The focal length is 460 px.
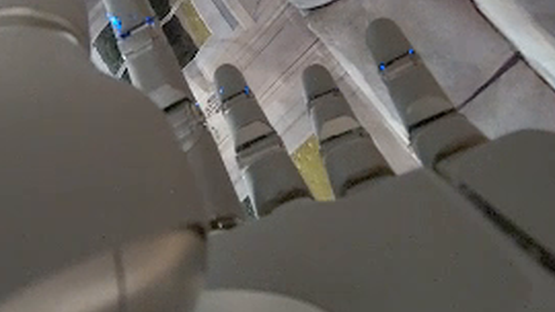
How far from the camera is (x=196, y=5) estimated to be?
2.023 feet

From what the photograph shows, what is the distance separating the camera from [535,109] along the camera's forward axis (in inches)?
18.02

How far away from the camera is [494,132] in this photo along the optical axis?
0.487 m

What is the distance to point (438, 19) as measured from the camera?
485 mm

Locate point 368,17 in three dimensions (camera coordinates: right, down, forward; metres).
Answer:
(0.101, -0.146, 0.525)

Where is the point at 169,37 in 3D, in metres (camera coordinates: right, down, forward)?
(-0.160, -0.160, 0.643)

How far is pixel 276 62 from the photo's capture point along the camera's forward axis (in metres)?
0.567

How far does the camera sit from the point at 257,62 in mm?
576

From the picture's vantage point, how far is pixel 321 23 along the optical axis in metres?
0.547

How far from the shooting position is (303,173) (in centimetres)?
56.7

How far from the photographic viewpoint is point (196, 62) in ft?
2.026

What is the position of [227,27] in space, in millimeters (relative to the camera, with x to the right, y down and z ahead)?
(-69, -158, 594)
